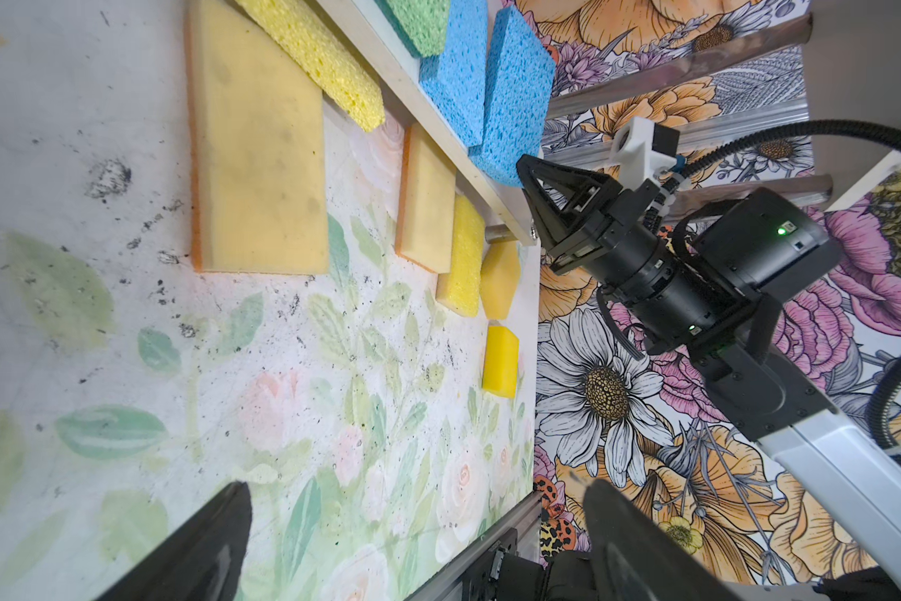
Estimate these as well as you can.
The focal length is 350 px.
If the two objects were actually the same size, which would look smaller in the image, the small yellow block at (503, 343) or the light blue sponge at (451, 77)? The small yellow block
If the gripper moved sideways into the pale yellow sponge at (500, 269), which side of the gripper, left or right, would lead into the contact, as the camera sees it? Right
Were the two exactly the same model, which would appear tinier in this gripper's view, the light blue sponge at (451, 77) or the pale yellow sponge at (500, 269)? The pale yellow sponge
